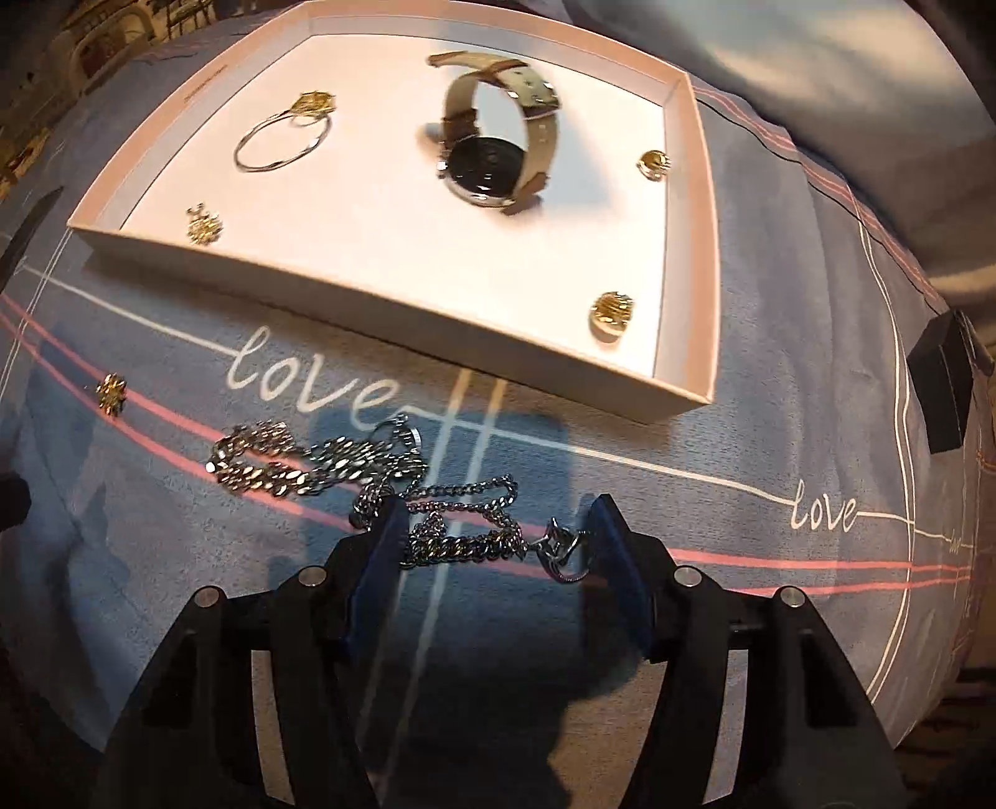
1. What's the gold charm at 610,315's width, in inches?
That'd be about 0.6 in.
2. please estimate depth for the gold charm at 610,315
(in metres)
I'd say 0.137 m.
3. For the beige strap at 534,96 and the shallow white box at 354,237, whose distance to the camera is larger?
Farther: the shallow white box
